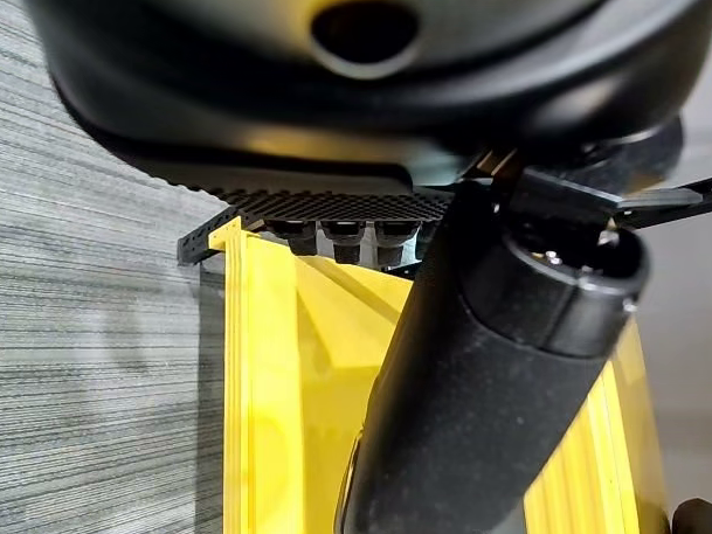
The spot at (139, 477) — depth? 54.2 centimeters
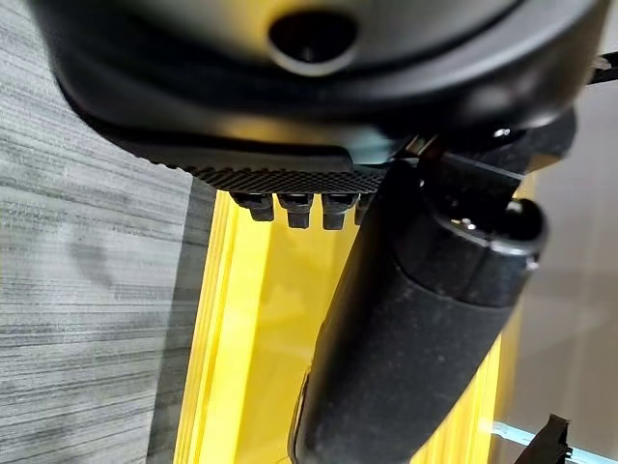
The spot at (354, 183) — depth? 8.7 centimeters
